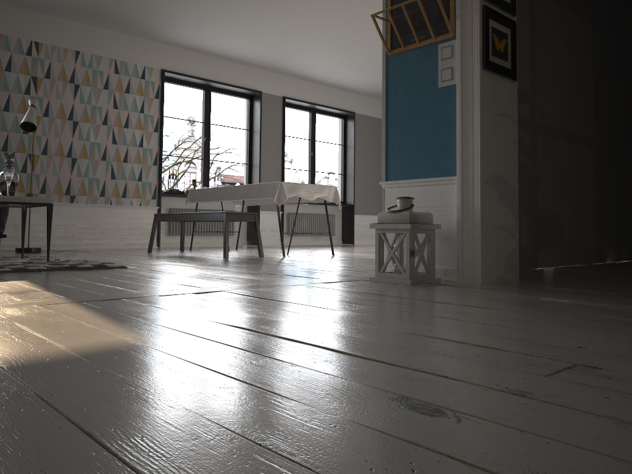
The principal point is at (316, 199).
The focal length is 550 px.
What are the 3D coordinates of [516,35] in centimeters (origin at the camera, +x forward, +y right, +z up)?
(324, 119, 97)

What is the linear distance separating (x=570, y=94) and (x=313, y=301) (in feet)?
12.3

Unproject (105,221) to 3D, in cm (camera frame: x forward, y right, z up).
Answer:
(741, -286, -30)

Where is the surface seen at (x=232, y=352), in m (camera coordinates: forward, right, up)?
(1.27, -0.19, -0.35)

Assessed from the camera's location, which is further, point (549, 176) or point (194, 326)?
point (549, 176)

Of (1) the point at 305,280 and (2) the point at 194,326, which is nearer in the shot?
(2) the point at 194,326

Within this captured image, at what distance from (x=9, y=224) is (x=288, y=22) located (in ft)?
14.1

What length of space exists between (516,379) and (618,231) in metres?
5.22

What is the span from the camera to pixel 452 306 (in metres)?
2.09

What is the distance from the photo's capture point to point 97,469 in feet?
2.11

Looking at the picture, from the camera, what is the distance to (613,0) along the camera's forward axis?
5.64m

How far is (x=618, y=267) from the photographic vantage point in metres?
4.56

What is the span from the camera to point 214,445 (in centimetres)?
72

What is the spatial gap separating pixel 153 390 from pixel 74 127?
22.9 ft

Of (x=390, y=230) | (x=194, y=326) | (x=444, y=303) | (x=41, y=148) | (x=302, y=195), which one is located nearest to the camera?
(x=194, y=326)

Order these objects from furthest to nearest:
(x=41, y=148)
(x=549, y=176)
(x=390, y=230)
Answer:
(x=41, y=148) > (x=549, y=176) > (x=390, y=230)

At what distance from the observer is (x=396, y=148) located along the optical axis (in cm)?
343

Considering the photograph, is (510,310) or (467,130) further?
(467,130)

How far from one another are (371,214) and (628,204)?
5.76 meters

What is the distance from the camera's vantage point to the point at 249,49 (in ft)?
27.0

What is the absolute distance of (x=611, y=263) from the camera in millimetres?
5224

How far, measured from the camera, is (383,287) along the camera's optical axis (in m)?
2.76

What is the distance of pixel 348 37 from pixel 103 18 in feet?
10.8
